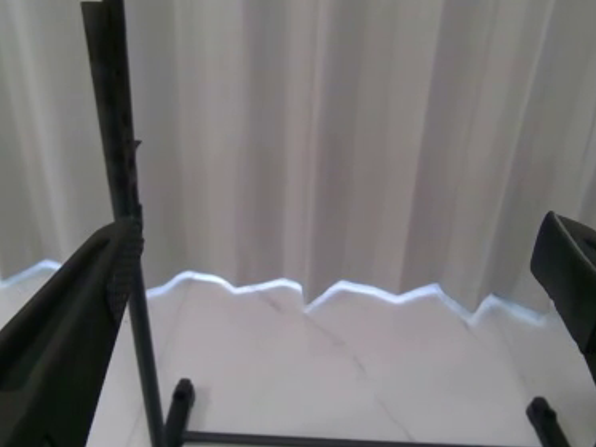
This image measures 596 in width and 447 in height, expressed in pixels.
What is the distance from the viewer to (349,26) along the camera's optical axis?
107.1 centimetres

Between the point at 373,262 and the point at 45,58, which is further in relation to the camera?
the point at 373,262

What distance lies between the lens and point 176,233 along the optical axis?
132.0cm

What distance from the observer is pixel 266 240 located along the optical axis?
132.2cm

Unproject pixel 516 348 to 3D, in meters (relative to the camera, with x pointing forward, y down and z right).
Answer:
(1.223, 0.302, 0.527)

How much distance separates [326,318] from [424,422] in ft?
1.177

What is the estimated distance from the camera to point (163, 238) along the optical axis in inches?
51.51

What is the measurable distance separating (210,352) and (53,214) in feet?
1.791

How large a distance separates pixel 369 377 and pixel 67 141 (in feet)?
2.884

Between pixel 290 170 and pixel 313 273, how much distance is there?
0.275 m

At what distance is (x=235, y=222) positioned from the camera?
1.288m

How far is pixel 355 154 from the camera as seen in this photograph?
1.204 meters

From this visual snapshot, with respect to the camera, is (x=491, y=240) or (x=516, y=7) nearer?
(x=516, y=7)

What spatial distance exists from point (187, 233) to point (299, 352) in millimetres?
424

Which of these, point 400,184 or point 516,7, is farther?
point 400,184

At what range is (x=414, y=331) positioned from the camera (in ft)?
4.132

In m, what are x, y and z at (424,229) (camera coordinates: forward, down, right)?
(1.276, 0.016, 0.314)

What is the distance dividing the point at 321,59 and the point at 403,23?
0.179 meters

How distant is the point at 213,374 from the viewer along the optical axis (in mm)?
1108

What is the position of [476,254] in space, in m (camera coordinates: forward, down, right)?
(1.261, 0.078, 0.440)

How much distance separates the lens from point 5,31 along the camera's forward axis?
1098mm
